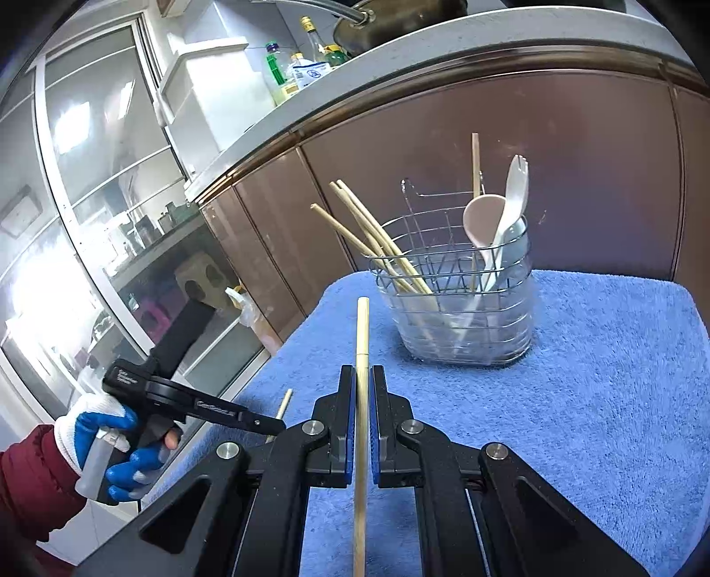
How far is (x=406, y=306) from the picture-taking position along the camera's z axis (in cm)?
24.1

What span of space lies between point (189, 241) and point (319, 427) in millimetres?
1120

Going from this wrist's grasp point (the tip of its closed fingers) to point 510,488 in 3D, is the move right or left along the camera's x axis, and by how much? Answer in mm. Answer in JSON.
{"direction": "right", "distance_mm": 37}

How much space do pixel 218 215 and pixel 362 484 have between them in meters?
0.781

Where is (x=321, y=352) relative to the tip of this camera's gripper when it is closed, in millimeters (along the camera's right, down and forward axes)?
(-55, 31, 236)

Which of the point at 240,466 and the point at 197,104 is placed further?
the point at 197,104

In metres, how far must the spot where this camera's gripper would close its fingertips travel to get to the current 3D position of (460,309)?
0.120

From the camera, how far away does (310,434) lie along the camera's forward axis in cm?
7.6

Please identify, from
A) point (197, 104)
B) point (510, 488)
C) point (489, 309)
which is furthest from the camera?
point (197, 104)

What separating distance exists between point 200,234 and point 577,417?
1.214 metres

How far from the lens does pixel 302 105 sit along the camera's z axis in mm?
332

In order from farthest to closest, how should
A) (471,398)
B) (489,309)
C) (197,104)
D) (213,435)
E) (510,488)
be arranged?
(197,104), (213,435), (471,398), (489,309), (510,488)

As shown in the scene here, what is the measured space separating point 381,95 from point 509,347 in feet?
1.081

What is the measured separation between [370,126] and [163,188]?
0.936m

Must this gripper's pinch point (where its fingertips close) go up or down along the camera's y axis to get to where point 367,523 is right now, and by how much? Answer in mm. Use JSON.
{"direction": "down", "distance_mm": 137}

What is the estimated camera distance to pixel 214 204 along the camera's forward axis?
65.6 centimetres

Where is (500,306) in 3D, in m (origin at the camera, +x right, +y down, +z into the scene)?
(0.109, 0.003, 0.194)

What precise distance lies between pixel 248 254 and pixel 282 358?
452 millimetres

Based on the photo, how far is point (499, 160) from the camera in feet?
0.868

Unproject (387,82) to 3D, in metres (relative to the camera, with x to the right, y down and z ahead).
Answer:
(0.032, -0.277, 0.261)

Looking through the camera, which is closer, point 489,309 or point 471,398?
point 489,309

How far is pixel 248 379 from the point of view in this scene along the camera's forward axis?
1.140 meters

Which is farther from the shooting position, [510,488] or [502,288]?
[502,288]

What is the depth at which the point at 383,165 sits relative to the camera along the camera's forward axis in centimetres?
35.4

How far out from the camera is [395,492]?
0.593 feet

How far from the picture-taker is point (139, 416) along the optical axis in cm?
14.7

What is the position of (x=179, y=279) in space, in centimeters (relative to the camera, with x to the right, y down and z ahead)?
(-72.0, -9.0, 90.8)
